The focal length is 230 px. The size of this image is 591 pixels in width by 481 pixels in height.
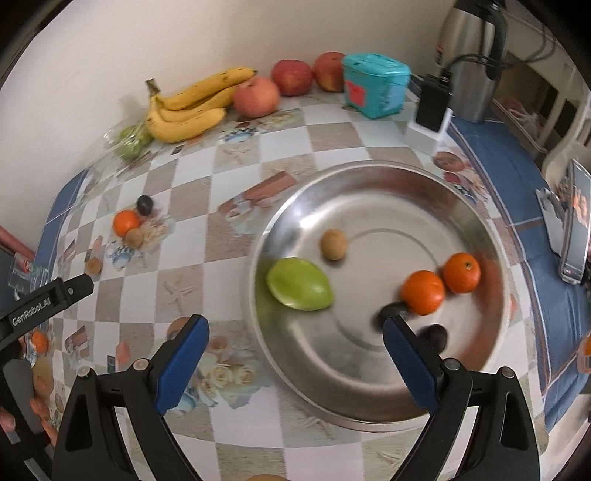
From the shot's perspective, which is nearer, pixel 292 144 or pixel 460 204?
pixel 460 204

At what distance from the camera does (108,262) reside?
10.05 inches

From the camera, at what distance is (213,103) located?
311 mm

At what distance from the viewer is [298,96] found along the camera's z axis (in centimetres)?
33.0

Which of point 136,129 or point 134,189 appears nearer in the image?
point 134,189

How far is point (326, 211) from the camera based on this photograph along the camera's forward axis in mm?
218

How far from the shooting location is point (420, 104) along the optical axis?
19.7 centimetres

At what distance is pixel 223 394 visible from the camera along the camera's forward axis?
0.558 feet

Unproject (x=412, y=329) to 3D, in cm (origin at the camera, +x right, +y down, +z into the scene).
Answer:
(10.2, 6.4, 17.0)

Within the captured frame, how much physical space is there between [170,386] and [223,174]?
0.261 m

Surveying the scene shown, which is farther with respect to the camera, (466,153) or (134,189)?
(134,189)

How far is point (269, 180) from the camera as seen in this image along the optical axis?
0.833 feet

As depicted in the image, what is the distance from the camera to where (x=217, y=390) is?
6.78 inches

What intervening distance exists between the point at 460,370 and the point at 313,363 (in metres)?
0.128

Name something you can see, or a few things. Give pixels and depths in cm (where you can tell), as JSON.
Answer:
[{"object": "steel plate", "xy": [369, 185], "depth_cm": 21.3}, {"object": "phone", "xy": [576, 229]}, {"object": "charger", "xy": [430, 111], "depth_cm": 19.5}, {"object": "small brown fruit", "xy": [333, 243], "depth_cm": 18.9}, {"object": "green fruit", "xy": [299, 284], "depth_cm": 16.8}, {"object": "kettle", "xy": [473, 88]}]

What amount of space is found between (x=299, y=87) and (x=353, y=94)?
101mm

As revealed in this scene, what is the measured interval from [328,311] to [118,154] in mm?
470

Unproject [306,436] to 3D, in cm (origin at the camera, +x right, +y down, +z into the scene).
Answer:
(1.0, 15.3, 14.6)
